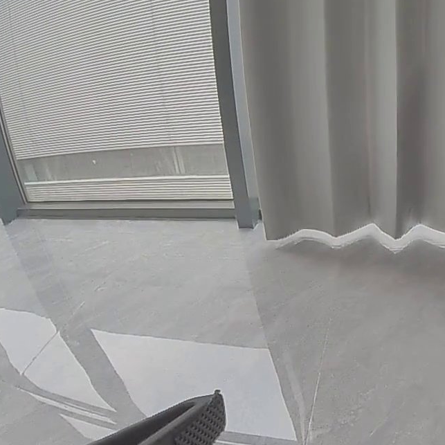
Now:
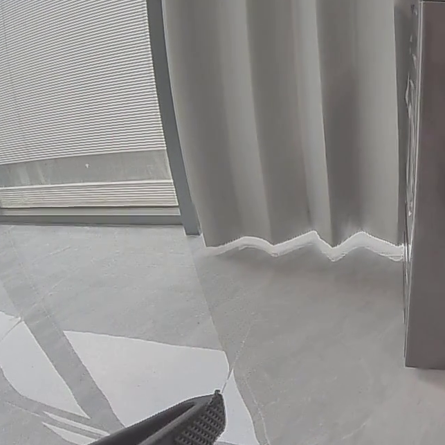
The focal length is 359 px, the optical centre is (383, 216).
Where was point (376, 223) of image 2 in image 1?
[437, 216]
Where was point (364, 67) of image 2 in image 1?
[435, 64]
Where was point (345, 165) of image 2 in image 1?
[412, 159]
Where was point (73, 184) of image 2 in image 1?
[110, 177]
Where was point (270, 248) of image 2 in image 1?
[331, 240]
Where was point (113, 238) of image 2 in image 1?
[159, 232]
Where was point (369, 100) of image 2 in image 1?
[439, 96]
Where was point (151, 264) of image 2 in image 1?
[209, 259]
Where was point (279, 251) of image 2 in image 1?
[340, 244]
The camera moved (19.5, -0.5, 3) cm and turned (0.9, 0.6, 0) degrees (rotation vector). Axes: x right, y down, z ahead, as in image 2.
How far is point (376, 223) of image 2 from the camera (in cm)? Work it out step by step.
Match in image 1: (437, 216)
Lens distortion: small
Without the rotation = (437, 216) rotated by (-0.9, -0.6, 0) degrees = (433, 222)
Parallax in x = 433 - 376 = 57 px
Pixels from centre = 433 - 383 = 50 px
Depth = (focal length × move right - pixels from centre × move ahead) / parallax = (359 × 19.5 - 50 × 3) / 57 = (7000.5 - 150) / 57 = 6850.5 / 57 = 120.2 cm
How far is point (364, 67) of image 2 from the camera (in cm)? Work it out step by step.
Match in image 1: (435, 64)
Lens distortion: too large to triangulate
Depth ≈ 97.1 cm
